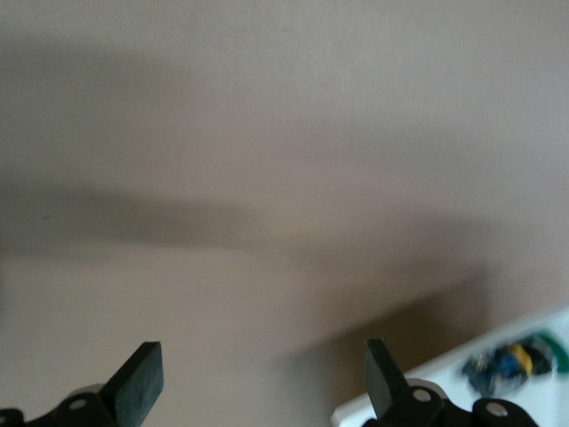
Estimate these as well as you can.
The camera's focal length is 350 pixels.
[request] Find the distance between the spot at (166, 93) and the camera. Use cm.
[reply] 22.4 cm
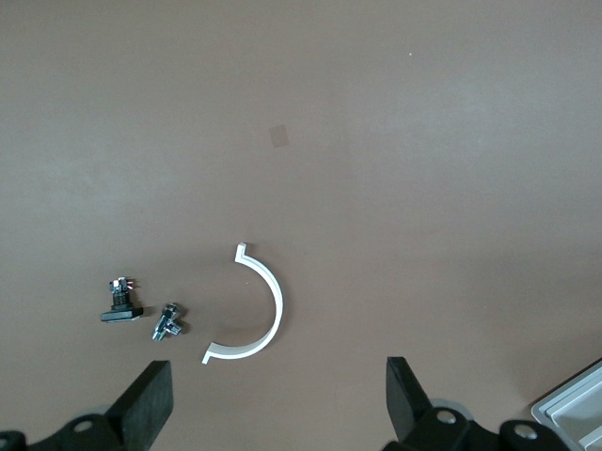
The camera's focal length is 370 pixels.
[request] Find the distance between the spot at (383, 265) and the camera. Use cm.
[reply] 54.4 cm
